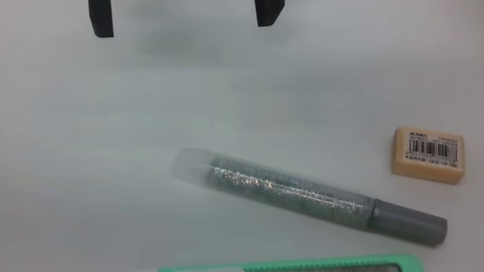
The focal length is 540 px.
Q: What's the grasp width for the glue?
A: approximately 1.6 cm
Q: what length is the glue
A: approximately 13.2 cm
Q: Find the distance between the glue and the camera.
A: approximately 25.9 cm
